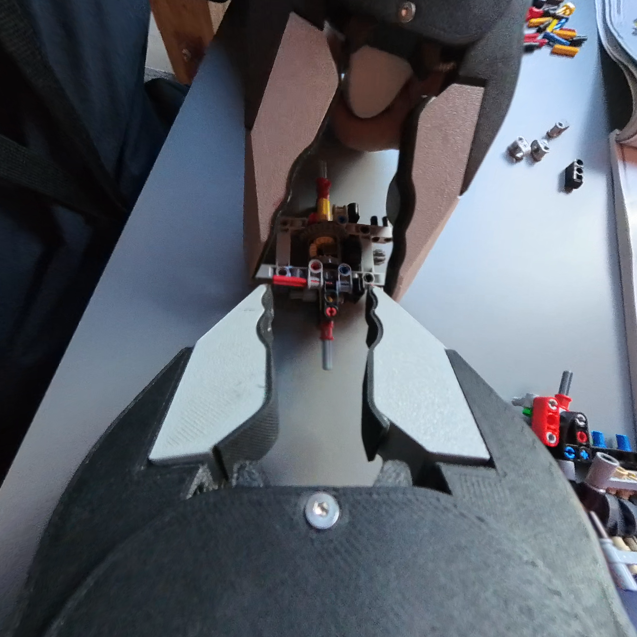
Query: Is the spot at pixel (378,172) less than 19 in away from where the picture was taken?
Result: yes
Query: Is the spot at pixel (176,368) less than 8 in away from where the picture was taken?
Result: yes
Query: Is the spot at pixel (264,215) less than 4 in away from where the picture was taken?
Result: no
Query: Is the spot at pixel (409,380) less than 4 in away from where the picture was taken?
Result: yes
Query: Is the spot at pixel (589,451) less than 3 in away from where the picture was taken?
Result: no
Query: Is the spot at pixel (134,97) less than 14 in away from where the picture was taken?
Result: yes
